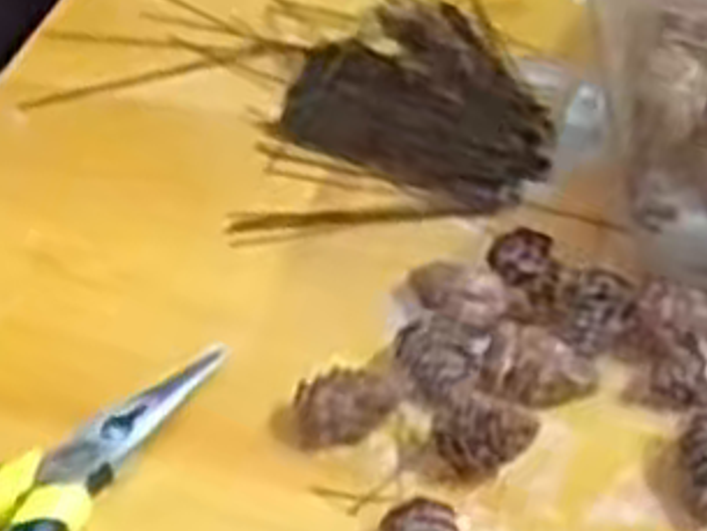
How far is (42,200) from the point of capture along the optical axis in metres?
0.621

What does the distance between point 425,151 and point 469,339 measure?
0.105m

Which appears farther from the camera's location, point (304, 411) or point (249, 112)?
point (249, 112)

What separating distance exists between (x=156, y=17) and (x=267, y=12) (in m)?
0.046

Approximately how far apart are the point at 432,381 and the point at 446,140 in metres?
0.122

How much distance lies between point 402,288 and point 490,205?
0.170ft

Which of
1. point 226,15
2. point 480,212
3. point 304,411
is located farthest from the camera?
point 226,15

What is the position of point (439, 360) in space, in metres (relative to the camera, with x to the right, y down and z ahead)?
(0.027, 0.030, 0.530)

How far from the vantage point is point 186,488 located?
20.69 inches

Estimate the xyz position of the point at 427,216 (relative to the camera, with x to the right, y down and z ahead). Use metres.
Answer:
(0.026, -0.017, 0.597)

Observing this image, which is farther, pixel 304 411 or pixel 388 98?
pixel 388 98

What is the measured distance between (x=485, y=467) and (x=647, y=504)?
5.0 cm

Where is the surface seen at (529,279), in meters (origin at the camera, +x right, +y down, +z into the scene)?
(0.058, 0.005, 0.556)

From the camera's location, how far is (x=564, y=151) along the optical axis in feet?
2.011

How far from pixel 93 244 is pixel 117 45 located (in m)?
0.117

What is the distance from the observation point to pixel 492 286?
54.7cm

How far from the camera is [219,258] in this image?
594mm

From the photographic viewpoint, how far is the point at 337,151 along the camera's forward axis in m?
0.624

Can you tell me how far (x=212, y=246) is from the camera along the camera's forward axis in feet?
1.961

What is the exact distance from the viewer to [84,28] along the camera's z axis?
27.36 inches

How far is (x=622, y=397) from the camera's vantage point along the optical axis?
1.764ft

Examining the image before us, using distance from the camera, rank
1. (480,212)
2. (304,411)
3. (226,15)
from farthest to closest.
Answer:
(226,15)
(480,212)
(304,411)
